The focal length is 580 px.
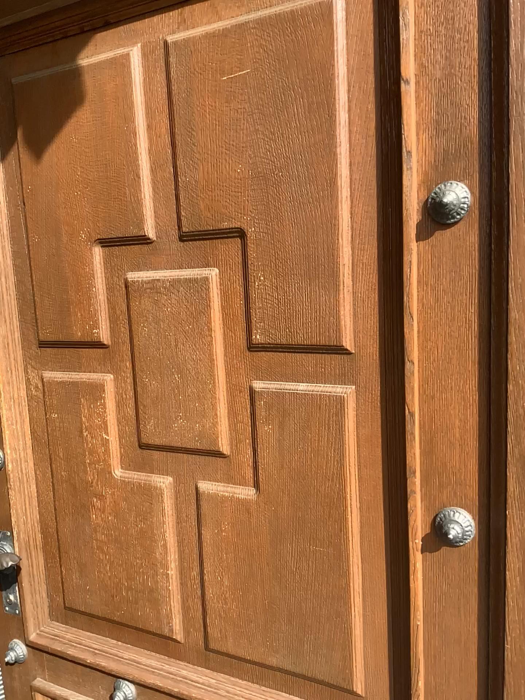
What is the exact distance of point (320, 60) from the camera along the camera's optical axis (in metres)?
0.96

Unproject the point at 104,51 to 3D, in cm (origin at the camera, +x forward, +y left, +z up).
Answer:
(117, 31, 58)

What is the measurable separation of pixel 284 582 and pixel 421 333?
56 centimetres

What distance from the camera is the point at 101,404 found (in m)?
1.29

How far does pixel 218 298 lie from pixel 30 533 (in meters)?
0.81

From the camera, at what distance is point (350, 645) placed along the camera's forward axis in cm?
109

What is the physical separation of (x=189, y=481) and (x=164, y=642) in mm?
396

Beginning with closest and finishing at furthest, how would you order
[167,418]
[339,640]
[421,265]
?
[421,265] → [339,640] → [167,418]

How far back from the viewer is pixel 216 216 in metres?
1.09

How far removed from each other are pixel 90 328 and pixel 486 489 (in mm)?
851

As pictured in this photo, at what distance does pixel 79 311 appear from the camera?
1.28 metres

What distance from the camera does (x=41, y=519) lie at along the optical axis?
4.70ft

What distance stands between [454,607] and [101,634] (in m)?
0.84

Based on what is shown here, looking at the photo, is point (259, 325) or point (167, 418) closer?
point (259, 325)

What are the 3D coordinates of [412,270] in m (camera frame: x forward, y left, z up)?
(0.94, -0.24, 0.12)

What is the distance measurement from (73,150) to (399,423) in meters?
0.86

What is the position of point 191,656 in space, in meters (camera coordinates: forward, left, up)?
(1.27, 0.15, -0.68)

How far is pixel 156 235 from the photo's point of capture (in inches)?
45.6

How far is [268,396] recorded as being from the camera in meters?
1.10

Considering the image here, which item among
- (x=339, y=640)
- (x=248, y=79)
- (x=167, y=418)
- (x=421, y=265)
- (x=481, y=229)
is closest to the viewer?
(x=481, y=229)

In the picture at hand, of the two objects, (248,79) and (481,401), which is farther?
(248,79)

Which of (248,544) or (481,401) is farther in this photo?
(248,544)

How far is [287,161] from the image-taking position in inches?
39.8
